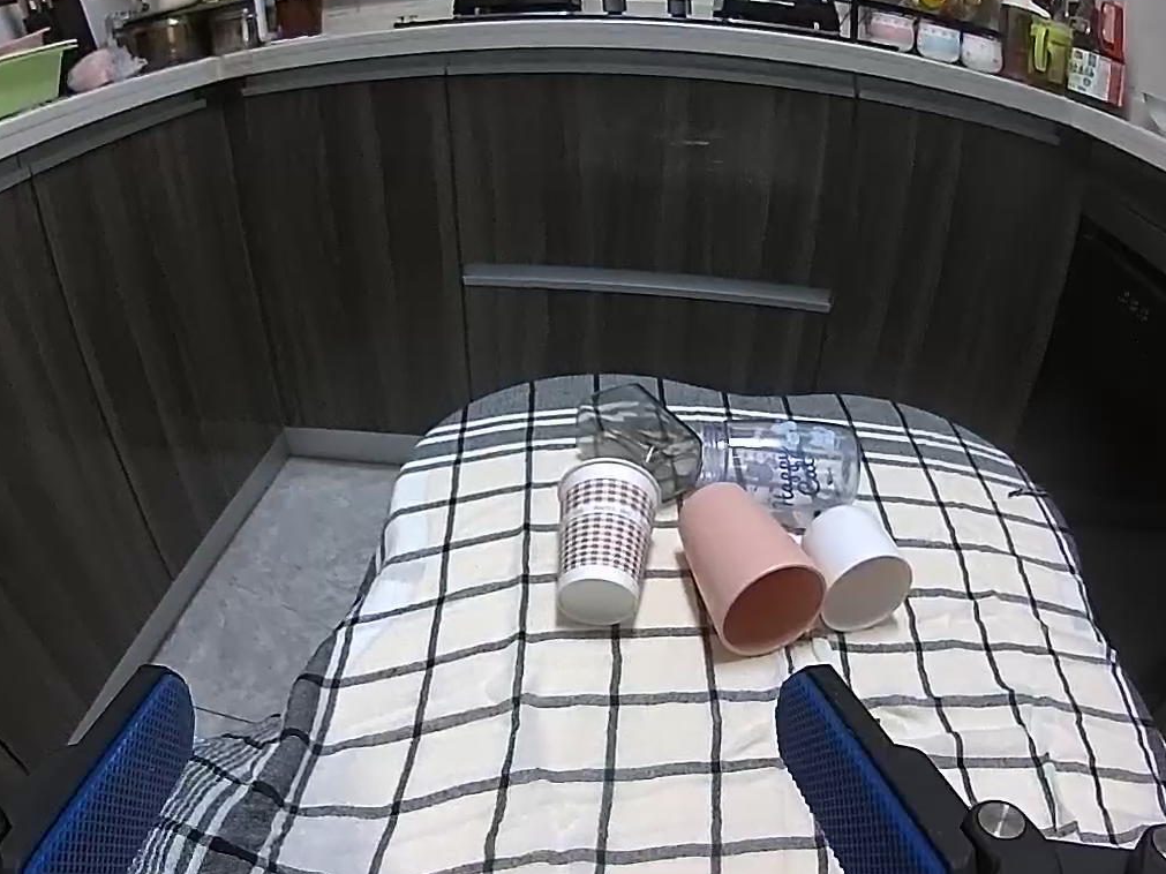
[request] Need the closer of the checked cloth @ (495, 808) and the plain white cup @ (848, 543) to the camera.
[reply] checked cloth
[request] Need the closer of the dotted paper cup @ (604, 502) and the pink cup @ (745, 574) to the camera.
[reply] pink cup
[request] Measure longest side of the dotted paper cup @ (604, 502). Report lengths in cm. Leave out the unit.
[reply] 10.9
[request] Confirm or deny: the dotted paper cup @ (604, 502) is wider than 10 centimetres.
[reply] no
